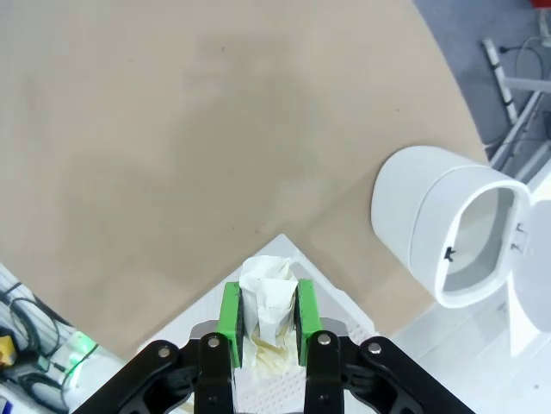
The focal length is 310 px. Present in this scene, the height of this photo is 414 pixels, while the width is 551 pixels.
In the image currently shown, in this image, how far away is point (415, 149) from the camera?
0.320 metres

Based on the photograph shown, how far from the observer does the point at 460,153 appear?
1.165ft

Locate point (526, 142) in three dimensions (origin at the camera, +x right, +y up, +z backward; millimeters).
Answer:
(1517, 441, -1420)

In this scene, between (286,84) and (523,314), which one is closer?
(286,84)

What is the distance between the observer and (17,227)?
0.290 meters

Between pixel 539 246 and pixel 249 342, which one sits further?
pixel 539 246

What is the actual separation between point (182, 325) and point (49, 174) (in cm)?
24.2

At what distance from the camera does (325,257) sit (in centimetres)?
37.9

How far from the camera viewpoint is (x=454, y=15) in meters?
1.092

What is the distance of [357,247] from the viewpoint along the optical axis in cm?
38.2

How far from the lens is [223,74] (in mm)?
275

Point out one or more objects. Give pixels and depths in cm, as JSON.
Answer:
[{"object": "white bin", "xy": [448, 228], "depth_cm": 22.7}, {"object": "white basket", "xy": [337, 297], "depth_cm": 31.1}]

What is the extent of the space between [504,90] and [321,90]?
1600mm

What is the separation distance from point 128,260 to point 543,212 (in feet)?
1.456

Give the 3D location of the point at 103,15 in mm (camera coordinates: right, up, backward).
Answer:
(-167, 193, -226)

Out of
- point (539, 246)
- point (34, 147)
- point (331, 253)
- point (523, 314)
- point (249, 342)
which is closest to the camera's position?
point (249, 342)

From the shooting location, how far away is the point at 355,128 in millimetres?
320

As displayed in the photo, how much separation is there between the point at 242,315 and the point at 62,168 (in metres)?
0.276
